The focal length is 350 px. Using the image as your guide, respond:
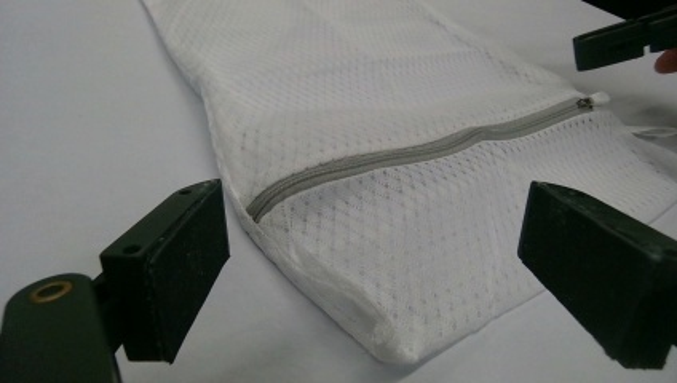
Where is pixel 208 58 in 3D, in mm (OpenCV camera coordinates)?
(-100, -103, 266)

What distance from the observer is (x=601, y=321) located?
7.4 cm

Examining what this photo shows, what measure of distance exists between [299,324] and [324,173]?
77mm

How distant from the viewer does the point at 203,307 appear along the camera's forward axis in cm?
14.0

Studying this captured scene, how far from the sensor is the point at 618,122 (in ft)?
0.926

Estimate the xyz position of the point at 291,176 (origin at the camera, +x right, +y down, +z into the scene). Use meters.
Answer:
(-0.024, -0.008, 0.178)

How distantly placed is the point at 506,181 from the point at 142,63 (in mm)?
263

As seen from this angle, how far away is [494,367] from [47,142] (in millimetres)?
248

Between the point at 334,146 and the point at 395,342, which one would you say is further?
the point at 334,146

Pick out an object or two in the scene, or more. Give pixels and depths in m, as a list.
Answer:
- zipper (415, 157): 0.206 m

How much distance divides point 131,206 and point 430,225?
0.149 metres

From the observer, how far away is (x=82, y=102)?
0.213 metres

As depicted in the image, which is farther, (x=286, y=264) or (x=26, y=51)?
(x=26, y=51)

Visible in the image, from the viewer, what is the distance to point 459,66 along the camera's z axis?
31.2 centimetres

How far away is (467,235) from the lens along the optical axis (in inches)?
7.09

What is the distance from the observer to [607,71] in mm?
357

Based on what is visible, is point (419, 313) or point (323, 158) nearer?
point (419, 313)

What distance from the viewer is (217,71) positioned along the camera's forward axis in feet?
0.838
